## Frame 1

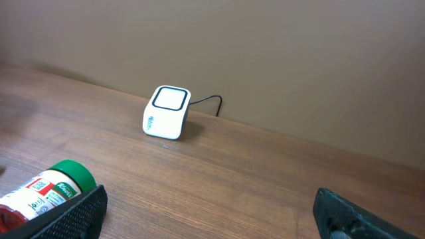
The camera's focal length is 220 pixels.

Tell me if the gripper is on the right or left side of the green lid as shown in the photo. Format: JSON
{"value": "right"}
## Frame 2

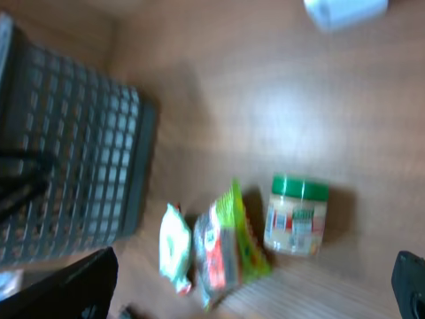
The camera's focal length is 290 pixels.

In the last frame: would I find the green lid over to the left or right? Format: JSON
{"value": "right"}
